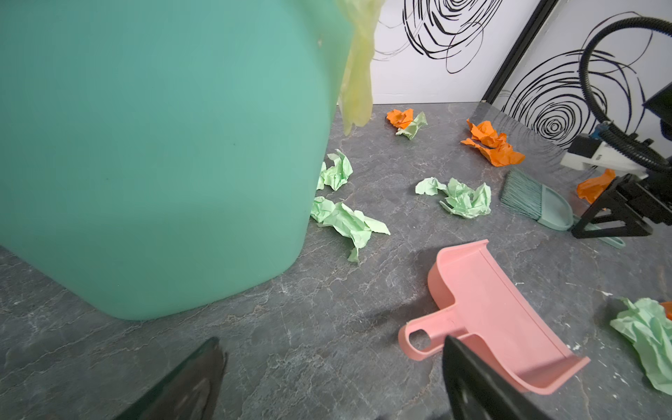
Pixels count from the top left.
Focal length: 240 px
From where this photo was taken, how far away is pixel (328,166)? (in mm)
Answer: 378 mm.
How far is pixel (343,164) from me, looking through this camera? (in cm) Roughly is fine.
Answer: 35 cm.
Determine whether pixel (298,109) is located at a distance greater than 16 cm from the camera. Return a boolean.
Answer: False
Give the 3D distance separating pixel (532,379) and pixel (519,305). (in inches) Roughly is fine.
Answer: 3 in.
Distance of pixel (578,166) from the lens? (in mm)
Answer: 366 mm.
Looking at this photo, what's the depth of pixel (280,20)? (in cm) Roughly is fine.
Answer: 8 cm.
